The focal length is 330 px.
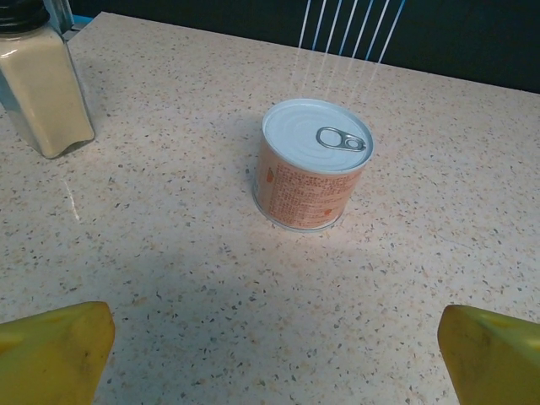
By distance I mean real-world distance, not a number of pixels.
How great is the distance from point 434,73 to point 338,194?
345 mm

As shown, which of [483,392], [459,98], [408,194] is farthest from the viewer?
[459,98]

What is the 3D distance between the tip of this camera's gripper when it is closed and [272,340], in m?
0.103

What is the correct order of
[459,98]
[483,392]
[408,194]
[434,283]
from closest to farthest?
1. [483,392]
2. [434,283]
3. [408,194]
4. [459,98]

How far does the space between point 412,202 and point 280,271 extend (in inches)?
5.32

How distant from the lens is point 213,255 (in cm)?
21.5

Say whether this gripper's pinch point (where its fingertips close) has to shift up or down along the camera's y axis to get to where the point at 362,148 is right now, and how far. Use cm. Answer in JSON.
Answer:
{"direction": "up", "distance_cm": 6.9}

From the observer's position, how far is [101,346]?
0.292ft

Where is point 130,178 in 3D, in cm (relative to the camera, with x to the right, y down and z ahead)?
(-10.5, -1.8, 24.7)

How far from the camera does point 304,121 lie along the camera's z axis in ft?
0.730

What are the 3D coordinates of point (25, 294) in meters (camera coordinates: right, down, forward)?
(-0.136, 0.052, 0.181)

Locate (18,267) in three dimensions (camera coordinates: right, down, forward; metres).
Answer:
(-0.148, 0.038, 0.191)

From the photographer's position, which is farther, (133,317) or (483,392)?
(133,317)

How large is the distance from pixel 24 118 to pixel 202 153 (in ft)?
0.403

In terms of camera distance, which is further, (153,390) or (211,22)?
(211,22)

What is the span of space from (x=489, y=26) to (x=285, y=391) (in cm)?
47.2

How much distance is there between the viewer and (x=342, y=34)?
1.376ft

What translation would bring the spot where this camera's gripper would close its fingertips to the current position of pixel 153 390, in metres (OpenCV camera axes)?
(-0.059, 0.059, 0.068)

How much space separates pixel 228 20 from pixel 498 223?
1.248 feet

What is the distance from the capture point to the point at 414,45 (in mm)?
425

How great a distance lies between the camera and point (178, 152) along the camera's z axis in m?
0.272

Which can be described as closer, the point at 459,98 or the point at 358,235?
the point at 358,235

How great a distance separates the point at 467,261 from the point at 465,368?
18.9 cm

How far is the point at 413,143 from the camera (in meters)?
0.330

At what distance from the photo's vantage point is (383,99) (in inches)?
14.87

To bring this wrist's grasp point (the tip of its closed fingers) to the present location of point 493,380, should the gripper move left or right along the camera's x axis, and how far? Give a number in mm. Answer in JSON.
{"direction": "right", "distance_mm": 48}

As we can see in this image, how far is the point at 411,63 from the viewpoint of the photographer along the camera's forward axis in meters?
0.443
